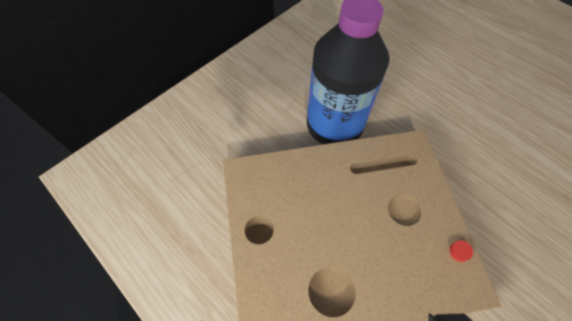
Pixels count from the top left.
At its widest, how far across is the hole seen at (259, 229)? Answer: 1 in.
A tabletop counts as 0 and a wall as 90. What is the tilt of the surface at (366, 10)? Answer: 0°.
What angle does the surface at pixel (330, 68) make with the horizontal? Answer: 57°.
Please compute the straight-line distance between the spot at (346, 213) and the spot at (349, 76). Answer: 4 in.
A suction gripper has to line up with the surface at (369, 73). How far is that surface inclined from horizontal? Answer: 57°.
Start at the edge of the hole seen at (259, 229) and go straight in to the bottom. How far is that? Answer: 1 in.
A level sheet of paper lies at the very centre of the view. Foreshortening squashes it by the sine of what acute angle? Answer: 62°.
